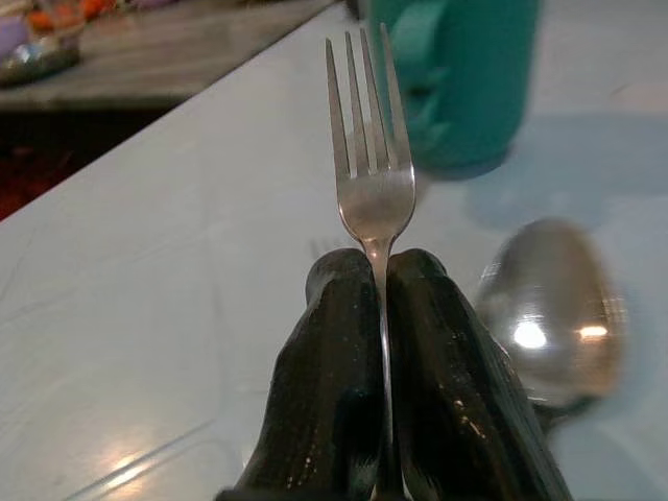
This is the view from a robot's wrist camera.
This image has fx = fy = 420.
> Now find how far the surface at x=224, y=201 is from the fork near x=373, y=167.
140 millimeters.
> Now find how far the surface at x=543, y=326 is from the blurred spoon near x=549, y=312.
5 millimeters.
> Now find how far the surface at x=289, y=46 is from the surface at x=513, y=129.
376 millimeters.
> Now find how far the surface at x=227, y=384 is from the surface at x=344, y=156.
88 millimeters.
> Is it the case that the surface at x=543, y=326 lies farther from the camera than the surface at x=513, y=129?
No.
> Which has the lower depth value, the fork near x=373, y=167 or the surface at x=227, y=384?
The fork near x=373, y=167.
> How far back from the lens is the blurred spoon near x=549, y=312?
122 millimeters.
